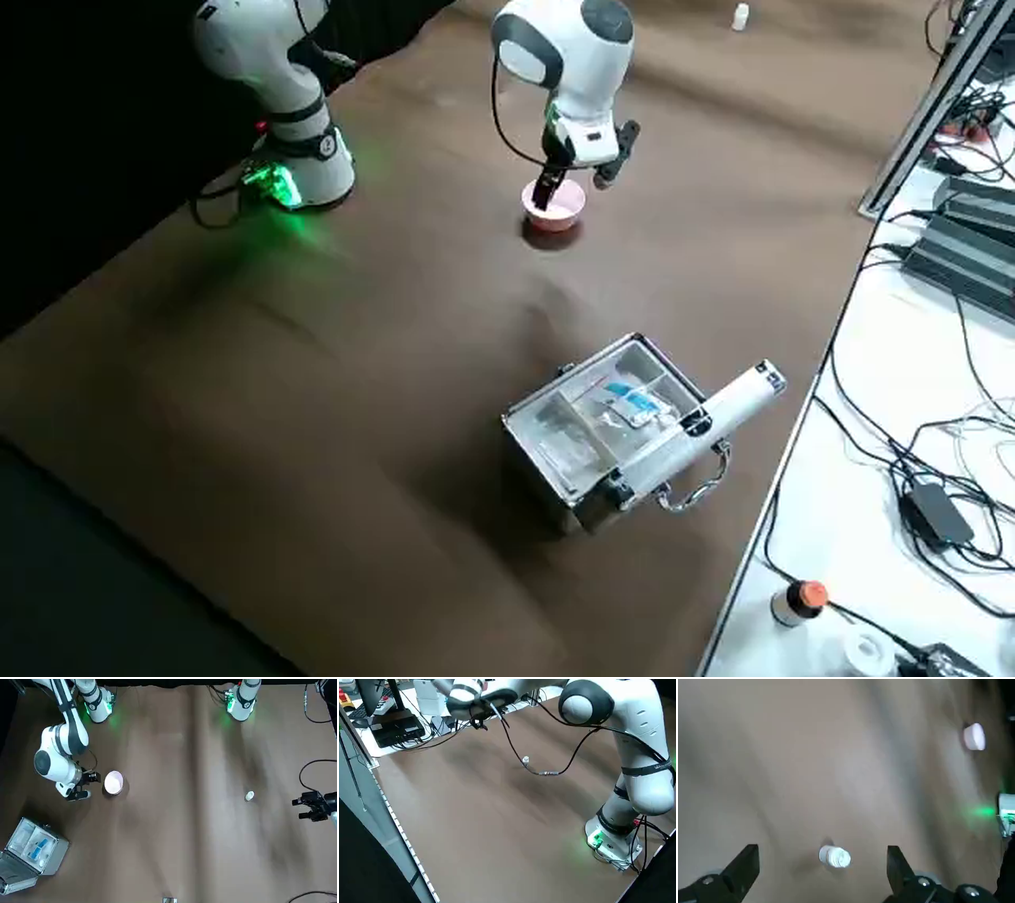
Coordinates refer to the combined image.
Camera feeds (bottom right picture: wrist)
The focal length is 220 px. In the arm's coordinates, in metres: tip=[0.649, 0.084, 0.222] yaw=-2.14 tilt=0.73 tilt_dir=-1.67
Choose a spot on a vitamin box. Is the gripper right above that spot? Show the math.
Vitamin box: at (834, 857)
Going straight down, the gripper lands at: (741, 833)
Error right in the image ≈ 0.145 m
Error up in the image ≈ -0.044 m
Image right, in the arm's axes = (cos(yaw), sin(yaw)) = (cos(-2.14), sin(-2.14)) = (-0.539, -0.842)
Image up, in the arm's axes = (-sin(yaw), cos(yaw)) = (0.842, -0.539)
Move = error right × image right + error up × image up = 0.145 × (-0.539, -0.842) + (-0.044) × (0.842, -0.539) = (-0.115, -0.098) m
New position = tip + move = (0.649, 0.084) + (-0.115, -0.098) = (0.534, -0.014) m
Length of the move = √((-0.115)² + (-0.098)²) = 0.151 m
Lined up (within 0.02 m)? 0.151 ≥ 0.02, so no
